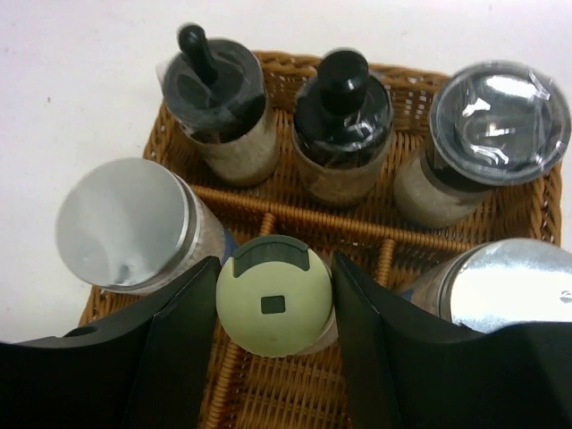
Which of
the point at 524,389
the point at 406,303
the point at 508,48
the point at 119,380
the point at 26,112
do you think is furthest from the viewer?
the point at 26,112

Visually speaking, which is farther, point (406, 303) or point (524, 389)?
point (406, 303)

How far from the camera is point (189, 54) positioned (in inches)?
7.20

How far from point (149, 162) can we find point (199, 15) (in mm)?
300

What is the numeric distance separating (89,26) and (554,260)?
0.471m

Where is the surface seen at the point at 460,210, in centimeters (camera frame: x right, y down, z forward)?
(11.9, -0.5, 24.1)

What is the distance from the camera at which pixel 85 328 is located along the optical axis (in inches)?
3.03

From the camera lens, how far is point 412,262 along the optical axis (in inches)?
10.76

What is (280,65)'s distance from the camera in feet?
0.916

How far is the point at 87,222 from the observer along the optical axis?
0.148 meters

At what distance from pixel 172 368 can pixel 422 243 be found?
0.188m

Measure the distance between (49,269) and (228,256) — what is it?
0.202 m

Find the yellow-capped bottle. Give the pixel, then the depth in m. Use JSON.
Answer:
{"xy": [274, 307], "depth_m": 0.129}

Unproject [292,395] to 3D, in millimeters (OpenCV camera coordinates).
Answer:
(4, 131, 257)

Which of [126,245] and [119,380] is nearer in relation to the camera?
[119,380]

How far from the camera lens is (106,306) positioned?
23.7cm

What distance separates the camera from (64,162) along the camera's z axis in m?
0.339

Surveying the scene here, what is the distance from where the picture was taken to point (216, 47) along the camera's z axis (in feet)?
0.705
